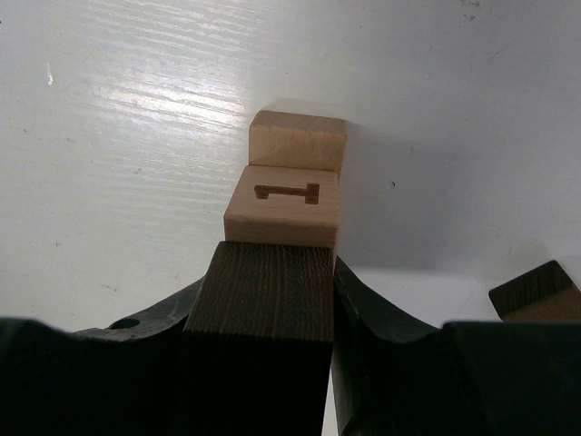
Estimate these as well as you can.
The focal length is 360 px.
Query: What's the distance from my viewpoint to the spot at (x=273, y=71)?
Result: The spot at (x=273, y=71) sits about 4.4 inches away.
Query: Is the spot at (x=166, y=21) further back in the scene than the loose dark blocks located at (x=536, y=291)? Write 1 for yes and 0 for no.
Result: 0
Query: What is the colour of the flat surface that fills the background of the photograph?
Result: White or pale grey
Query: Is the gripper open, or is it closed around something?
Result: Closed around something
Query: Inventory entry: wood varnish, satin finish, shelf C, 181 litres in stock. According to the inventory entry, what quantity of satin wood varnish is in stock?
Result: The entry records 181 litres of satin wood varnish in stock.
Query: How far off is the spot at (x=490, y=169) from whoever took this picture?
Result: It's 4.9 inches away.
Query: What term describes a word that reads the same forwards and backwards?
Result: Such a word is called a palindrome.
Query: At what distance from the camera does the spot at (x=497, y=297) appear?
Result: Close to 5.9 inches.
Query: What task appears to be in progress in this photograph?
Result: The gripper appears to be handling or arranging small wooden blocks.
